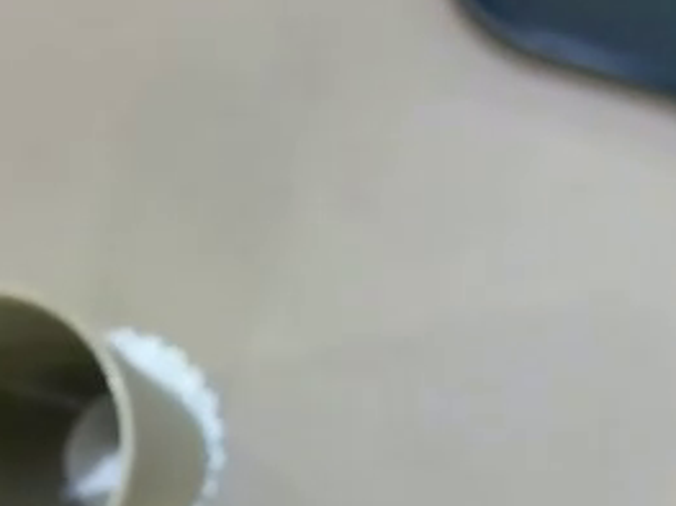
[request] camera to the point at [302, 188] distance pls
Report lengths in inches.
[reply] Approximately 16.1 inches.
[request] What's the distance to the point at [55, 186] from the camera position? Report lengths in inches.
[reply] Looks like 16.4 inches.
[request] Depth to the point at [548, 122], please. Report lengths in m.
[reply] Looks like 0.411 meters.
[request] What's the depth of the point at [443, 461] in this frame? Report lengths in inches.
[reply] About 14.9 inches.
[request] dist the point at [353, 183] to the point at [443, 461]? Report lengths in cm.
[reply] Straight line: 12.4 centimeters.
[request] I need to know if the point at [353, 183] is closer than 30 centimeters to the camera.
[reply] no
